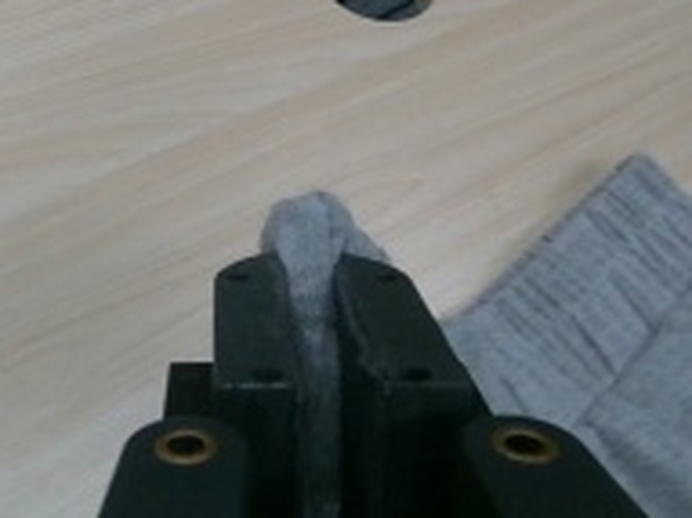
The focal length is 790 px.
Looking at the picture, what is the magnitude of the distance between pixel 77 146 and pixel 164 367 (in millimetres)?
83

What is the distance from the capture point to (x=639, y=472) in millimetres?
242

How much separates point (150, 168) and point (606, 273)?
15.4 cm

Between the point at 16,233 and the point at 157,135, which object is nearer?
the point at 16,233

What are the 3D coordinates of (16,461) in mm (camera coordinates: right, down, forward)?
(-89, 55, 201)

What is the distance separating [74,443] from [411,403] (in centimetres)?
15.7

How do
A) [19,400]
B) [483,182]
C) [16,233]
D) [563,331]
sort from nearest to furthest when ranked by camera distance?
[19,400]
[16,233]
[563,331]
[483,182]

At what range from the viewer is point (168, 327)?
232mm

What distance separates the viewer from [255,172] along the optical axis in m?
0.267

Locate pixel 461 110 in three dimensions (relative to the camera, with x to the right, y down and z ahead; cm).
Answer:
(4.2, -5.6, 30.6)

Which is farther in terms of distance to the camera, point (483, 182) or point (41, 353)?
point (483, 182)

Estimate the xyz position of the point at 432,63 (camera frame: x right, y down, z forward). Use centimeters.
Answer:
(3.3, -7.6, 31.4)

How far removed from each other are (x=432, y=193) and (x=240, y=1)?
0.107 meters

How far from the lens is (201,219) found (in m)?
0.253

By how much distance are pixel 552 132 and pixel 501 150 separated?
0.025 metres

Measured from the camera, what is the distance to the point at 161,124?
0.875 ft

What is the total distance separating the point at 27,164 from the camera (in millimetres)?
245

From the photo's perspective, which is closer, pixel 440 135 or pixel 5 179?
pixel 5 179

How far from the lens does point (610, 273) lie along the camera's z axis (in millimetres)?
271

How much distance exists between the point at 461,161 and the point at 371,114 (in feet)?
0.121

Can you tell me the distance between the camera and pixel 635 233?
281mm

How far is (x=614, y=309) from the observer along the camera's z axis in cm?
26.5

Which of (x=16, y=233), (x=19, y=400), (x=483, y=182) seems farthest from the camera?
(x=483, y=182)
